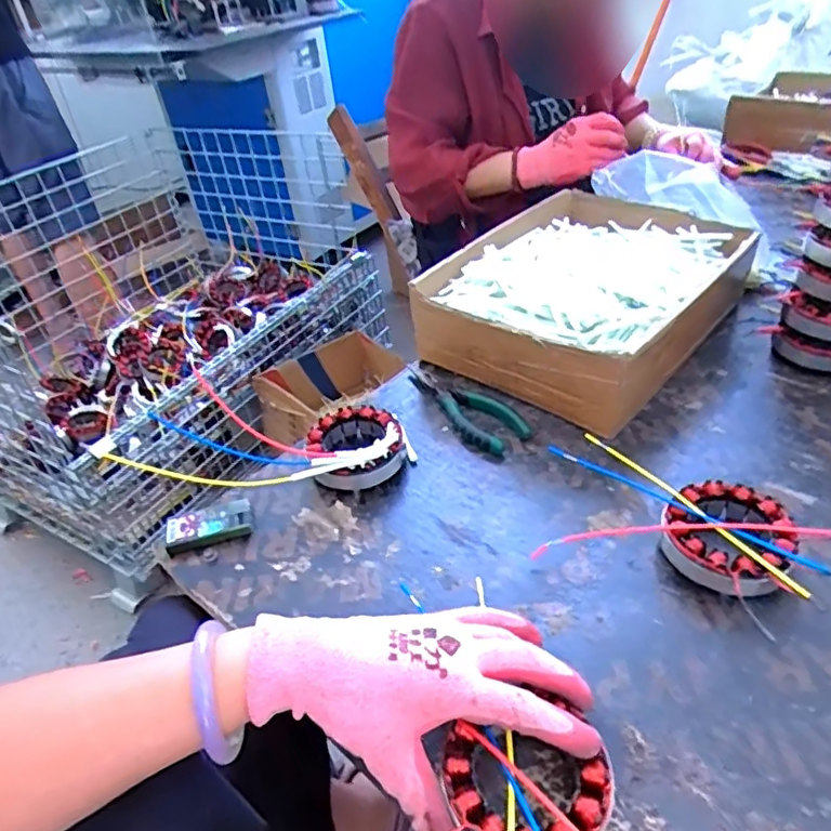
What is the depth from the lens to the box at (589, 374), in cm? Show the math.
Edges: (411, 280), (661, 388)
Actual span across the line of sight: about 29.8 cm
Span in the image = sqrt((661 - 411)^2 + (388 - 280)^2) = 272 px
Focal length: about 620 px
Depth = focal length * actual span / span in the image = 620 * 29.8 / 272 = 67.9 cm
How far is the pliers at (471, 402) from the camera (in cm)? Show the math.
Edges: (409, 375), (532, 437)
Actual span across the line of sight: about 13.4 cm
Span in the image = sqrt((532 - 409)^2 + (437 - 375)^2) = 138 px
Depth = focal length * actual span / span in the image = 620 * 13.4 / 138 = 60.2 cm
